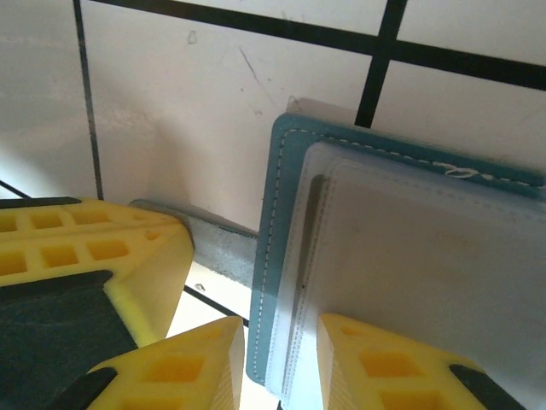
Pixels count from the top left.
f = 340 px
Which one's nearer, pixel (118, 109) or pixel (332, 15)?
pixel (332, 15)
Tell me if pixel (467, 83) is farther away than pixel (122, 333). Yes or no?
no
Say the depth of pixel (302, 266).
3.6 inches
